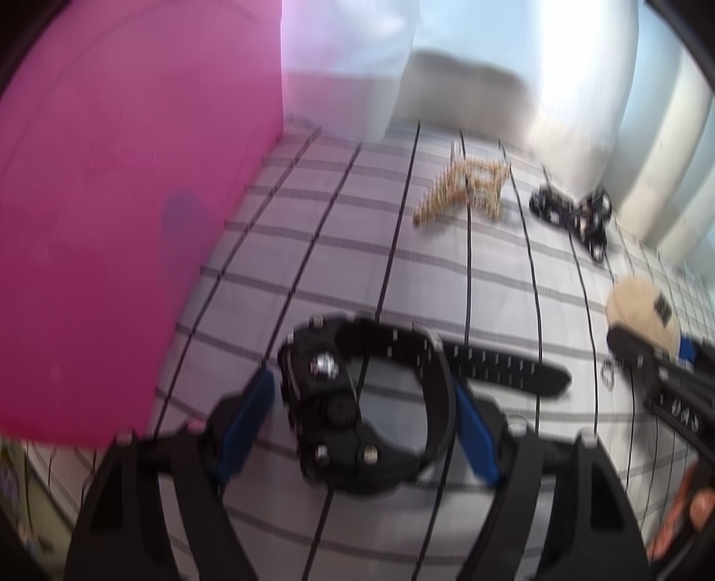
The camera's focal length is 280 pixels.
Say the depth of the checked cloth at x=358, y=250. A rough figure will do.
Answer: 6 inches
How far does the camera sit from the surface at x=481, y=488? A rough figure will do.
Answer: 4 inches
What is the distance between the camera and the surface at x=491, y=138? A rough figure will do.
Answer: 10 inches
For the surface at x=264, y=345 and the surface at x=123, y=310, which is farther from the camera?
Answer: The surface at x=264, y=345
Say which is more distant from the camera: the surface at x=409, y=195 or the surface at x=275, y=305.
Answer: The surface at x=409, y=195
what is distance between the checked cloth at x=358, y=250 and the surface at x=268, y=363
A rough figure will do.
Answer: 3 inches
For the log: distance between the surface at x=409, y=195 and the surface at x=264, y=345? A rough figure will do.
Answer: 6 inches
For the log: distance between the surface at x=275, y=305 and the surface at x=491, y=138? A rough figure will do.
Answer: 11 inches
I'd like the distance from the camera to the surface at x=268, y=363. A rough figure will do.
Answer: 5 inches
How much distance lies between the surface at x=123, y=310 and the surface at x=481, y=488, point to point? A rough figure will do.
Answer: 7 inches
